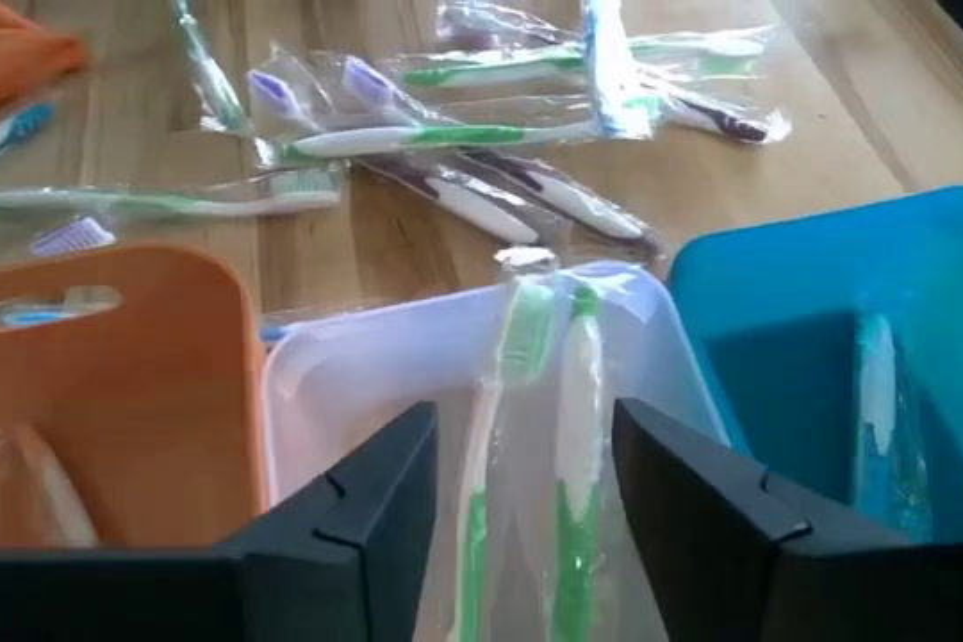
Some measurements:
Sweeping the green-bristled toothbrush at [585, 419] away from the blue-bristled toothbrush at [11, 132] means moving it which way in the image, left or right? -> right
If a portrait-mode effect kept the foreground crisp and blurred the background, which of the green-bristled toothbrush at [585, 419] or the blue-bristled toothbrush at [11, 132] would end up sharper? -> the green-bristled toothbrush
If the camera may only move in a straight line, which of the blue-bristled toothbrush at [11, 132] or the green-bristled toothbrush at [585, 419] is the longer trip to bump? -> the blue-bristled toothbrush
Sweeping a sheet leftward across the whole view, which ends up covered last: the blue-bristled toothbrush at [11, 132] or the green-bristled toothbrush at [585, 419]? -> the blue-bristled toothbrush
